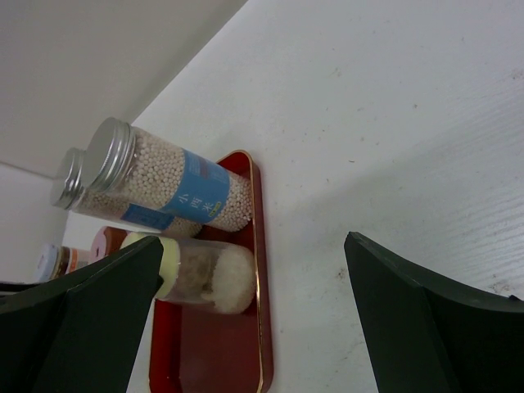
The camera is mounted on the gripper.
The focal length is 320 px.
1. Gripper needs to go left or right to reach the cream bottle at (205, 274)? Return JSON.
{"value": "left"}
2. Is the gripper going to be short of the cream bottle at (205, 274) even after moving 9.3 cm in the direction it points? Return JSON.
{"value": false}
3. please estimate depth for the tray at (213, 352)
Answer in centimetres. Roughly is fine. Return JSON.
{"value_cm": 31}
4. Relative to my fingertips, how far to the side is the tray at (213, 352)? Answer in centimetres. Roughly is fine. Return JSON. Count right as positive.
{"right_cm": -4}
